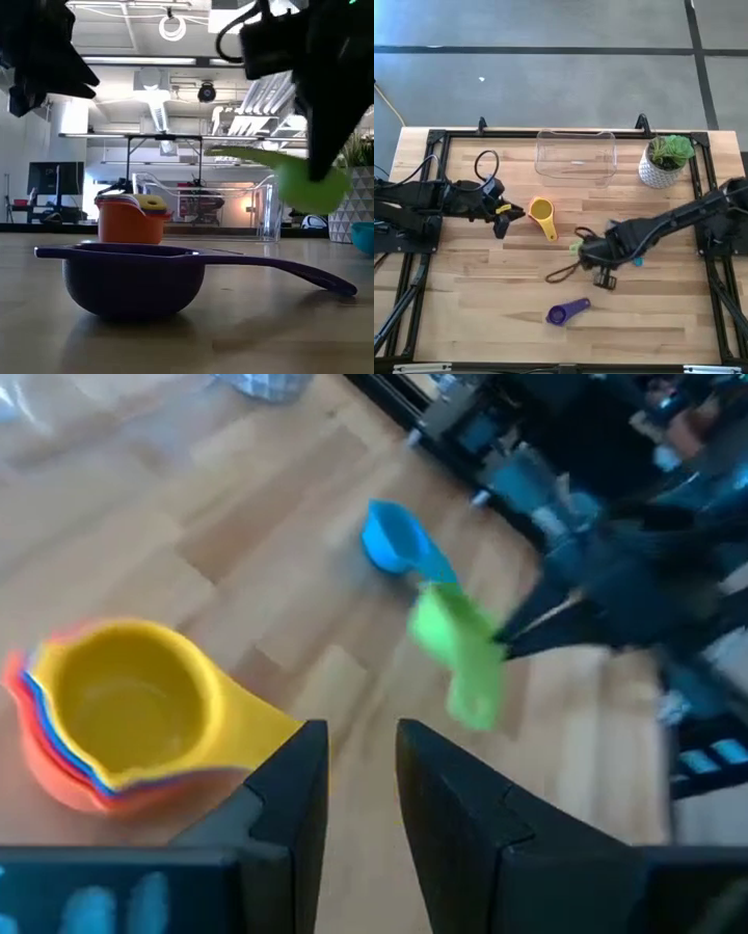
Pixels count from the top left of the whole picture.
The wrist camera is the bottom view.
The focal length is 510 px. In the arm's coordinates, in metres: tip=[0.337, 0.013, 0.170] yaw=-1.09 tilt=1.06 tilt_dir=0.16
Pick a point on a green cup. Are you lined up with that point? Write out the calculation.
Green cup: at (458, 652)
Going straight down, the gripper lands at: (158, 895)
Error right in the picture ≈ 0.132 m
Error up in the picture ≈ 0.130 m
Picture right, in the arm's axes = (cos(yaw), sin(yaw)) = (cos(-1.09), sin(-1.09)) = (0.462, -0.887)
Picture up, in the arm's axes = (-sin(yaw), cos(yaw)) = (0.887, 0.462)
Move = error right × picture right + error up × picture up = 0.132 × (0.462, -0.887) + 0.130 × (0.887, 0.462) = (0.176, -0.057) m
Target = tip + move = (0.337, 0.013) + (0.176, -0.057) = (0.513, -0.044) m
Length of the move = √(0.176² + (-0.057)²) = 0.185 m
Lined up (within 0.02 m)? 0.185 ≥ 0.02, so no
